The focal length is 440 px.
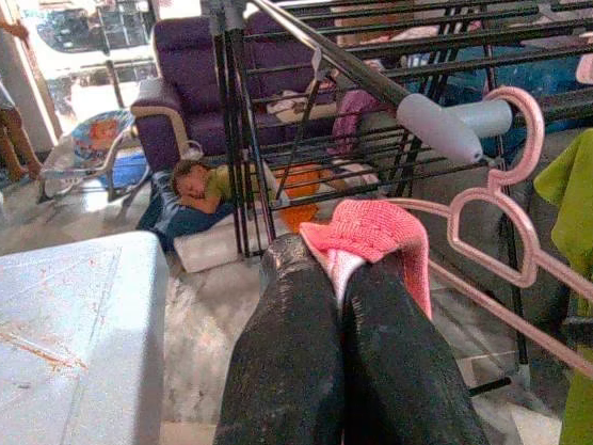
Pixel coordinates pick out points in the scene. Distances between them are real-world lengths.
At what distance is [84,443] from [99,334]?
0.293 feet

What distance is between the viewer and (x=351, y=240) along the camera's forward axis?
8.2 cm

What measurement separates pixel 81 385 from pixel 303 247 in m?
0.248

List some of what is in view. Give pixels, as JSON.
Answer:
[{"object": "purple sofa", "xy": [181, 66]}]

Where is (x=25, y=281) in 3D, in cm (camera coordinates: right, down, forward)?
(-23.8, 5.2, 37.9)

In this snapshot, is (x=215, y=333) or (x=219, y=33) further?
(x=215, y=333)

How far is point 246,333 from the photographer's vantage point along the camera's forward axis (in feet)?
0.230

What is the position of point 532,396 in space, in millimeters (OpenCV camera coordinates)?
(556, 410, 1014)

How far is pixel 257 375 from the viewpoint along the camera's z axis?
0.060 m

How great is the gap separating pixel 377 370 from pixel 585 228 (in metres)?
0.652

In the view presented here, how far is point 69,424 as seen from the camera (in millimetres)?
245

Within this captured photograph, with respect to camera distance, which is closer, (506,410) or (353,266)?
(353,266)

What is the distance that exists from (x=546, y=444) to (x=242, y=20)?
1058 millimetres

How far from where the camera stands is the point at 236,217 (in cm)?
137.9

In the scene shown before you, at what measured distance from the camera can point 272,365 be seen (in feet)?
0.198

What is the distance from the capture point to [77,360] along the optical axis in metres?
0.289

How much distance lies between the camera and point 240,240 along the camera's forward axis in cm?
147.2

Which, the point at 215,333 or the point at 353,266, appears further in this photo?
the point at 215,333
